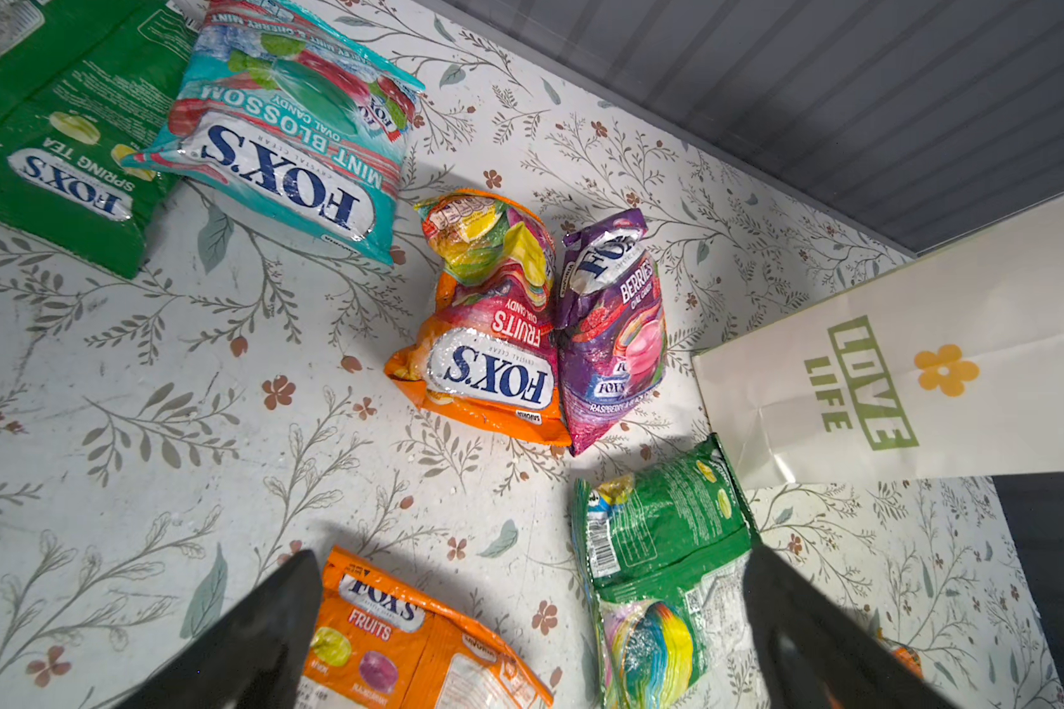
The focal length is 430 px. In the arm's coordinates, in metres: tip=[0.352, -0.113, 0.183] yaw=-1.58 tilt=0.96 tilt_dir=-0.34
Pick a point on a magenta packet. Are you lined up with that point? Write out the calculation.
Magenta packet: at (609, 305)
Where the gripper would land if it went straight down: (395, 552)
Error right in the image ≈ 0.098 m
Error up in the image ≈ 0.126 m
Image right, in the arm's axes = (cos(yaw), sin(yaw)) = (cos(-1.58), sin(-1.58)) = (-0.009, -1.000)
Image up, in the arm's axes = (-sin(yaw), cos(yaw)) = (1.000, -0.009)
Move = error right × image right + error up × image up = 0.098 × (-0.009, -1.000) + 0.126 × (1.000, -0.009) = (0.125, -0.099) m
Goal = tip + move = (0.352, -0.113) + (0.125, -0.099) = (0.477, -0.212) m
Length of the move = √(0.125² + (-0.099)²) = 0.159 m
Lined up (within 0.02 m)? 0.159 ≥ 0.02, so no
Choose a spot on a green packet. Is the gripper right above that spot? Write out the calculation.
Green packet: at (664, 525)
Where the gripper would land if it went straight down: (395, 552)
Error right in the image ≈ 0.161 m
Error up in the image ≈ 0.012 m
Image right, in the arm's axes = (cos(yaw), sin(yaw)) = (cos(-1.58), sin(-1.58)) = (-0.009, -1.000)
Image up, in the arm's axes = (-sin(yaw), cos(yaw)) = (1.000, -0.009)
Move = error right × image right + error up × image up = 0.161 × (-0.009, -1.000) + 0.012 × (1.000, -0.009) = (0.011, -0.161) m
Goal = tip + move = (0.352, -0.113) + (0.011, -0.161) = (0.363, -0.274) m
Length of the move = √(0.011² + (-0.161)²) = 0.161 m
Lined up (within 0.02 m)? 0.161 ≥ 0.02, so no
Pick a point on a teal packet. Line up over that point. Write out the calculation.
Teal packet: at (291, 115)
Where the gripper would land if it went straight down: (395, 552)
Error right in the image ≈ -0.091 m
Error up in the image ≈ 0.208 m
Image right, in the arm's axes = (cos(yaw), sin(yaw)) = (cos(-1.58), sin(-1.58)) = (-0.009, -1.000)
Image up, in the arm's axes = (-sin(yaw), cos(yaw)) = (1.000, -0.009)
Move = error right × image right + error up × image up = -0.091 × (-0.009, -1.000) + 0.208 × (1.000, -0.009) = (0.209, 0.089) m
Goal = tip + move = (0.352, -0.113) + (0.209, 0.089) = (0.561, -0.024) m
Length of the move = √(0.209² + 0.089²) = 0.227 m
Already lined up (within 0.02 m)? 0.227 ≥ 0.02, so no
